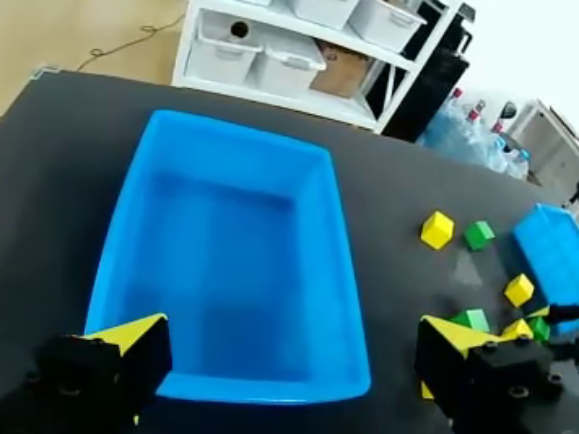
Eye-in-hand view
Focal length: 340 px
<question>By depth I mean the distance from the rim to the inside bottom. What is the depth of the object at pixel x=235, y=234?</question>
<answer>Approximately 6.8 centimeters.</answer>
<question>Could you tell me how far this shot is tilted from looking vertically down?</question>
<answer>Approximately 44°.</answer>
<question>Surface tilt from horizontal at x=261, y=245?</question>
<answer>Approximately 0°.</answer>
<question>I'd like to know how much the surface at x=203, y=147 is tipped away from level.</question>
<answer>Approximately 88°.</answer>
